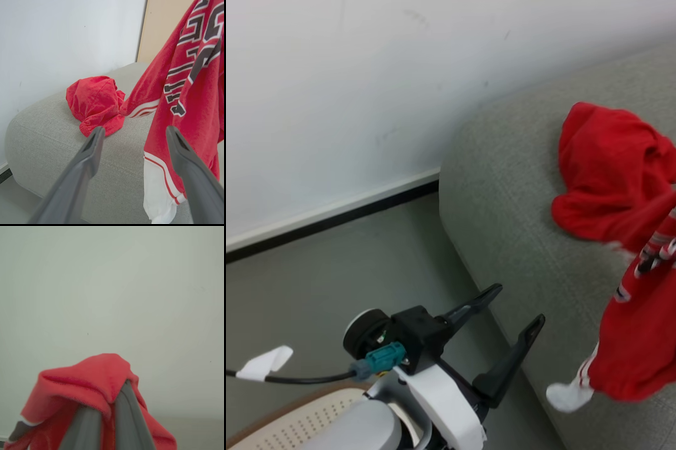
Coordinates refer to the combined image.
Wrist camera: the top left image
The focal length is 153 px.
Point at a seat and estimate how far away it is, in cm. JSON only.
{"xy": [56, 140], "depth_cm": 36.8}
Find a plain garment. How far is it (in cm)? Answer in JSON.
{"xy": [95, 102], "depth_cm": 35.7}
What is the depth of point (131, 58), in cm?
148.3
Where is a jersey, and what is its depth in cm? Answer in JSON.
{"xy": [196, 93], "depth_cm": 17.4}
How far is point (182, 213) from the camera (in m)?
0.316
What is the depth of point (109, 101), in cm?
35.6
